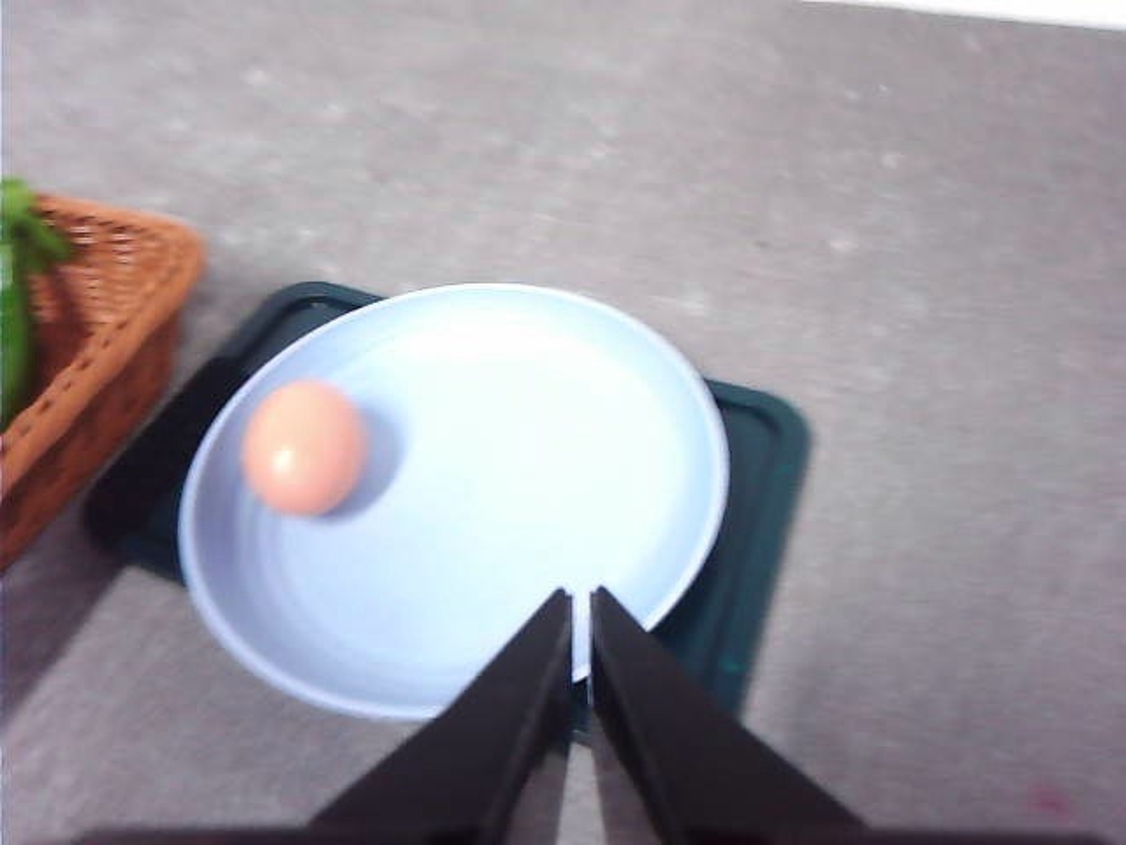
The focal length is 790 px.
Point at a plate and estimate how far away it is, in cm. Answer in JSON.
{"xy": [549, 448], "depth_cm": 32.8}
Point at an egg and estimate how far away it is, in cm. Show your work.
Position in the image: (307, 439)
Endpoints: (274, 508), (335, 387)
Apparent size = sqrt((335 - 274)^2 + (508 - 387)^2) = 136 px
Physical size ≈ 5.1 cm
Distance = focal length * physical size / apparent size = 790 * 5.1 / 136 = 29.6 cm
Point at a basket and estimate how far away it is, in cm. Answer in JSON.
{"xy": [124, 374], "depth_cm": 32.3}
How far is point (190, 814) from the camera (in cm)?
25.2
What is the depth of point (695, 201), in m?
0.444
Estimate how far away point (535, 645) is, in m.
0.101
